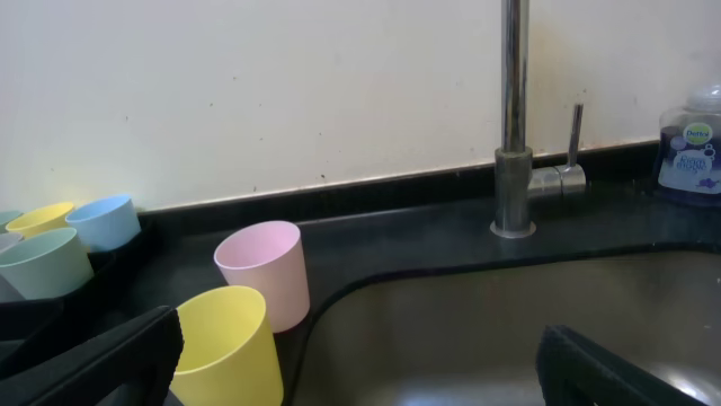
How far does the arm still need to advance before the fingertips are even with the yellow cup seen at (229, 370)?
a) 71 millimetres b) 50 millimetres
a)

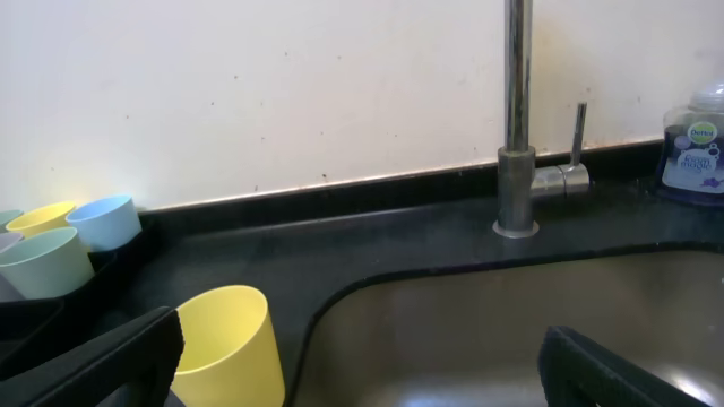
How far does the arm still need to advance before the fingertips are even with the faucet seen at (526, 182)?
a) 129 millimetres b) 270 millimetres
b)

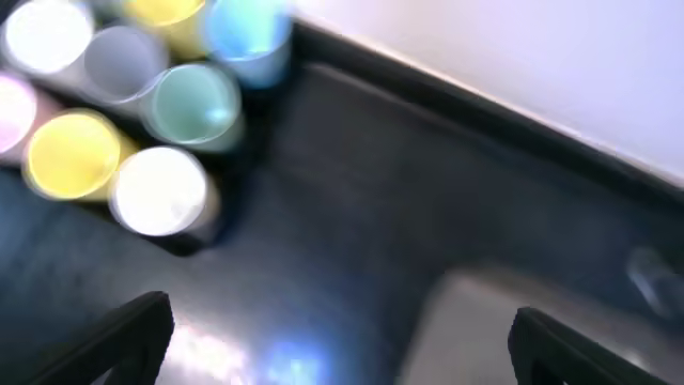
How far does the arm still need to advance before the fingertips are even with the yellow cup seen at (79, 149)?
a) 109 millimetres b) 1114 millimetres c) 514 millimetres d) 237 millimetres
d)

